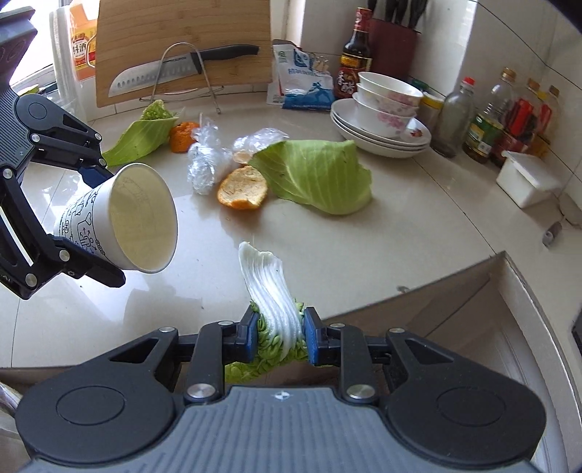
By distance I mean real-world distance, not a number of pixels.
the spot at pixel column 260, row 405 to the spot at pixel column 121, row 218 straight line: 15.0 centimetres.
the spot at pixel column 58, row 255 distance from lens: 10.9 centimetres.
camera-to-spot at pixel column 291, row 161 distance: 29.9 centimetres.
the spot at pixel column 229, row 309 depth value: 22.2 centimetres.
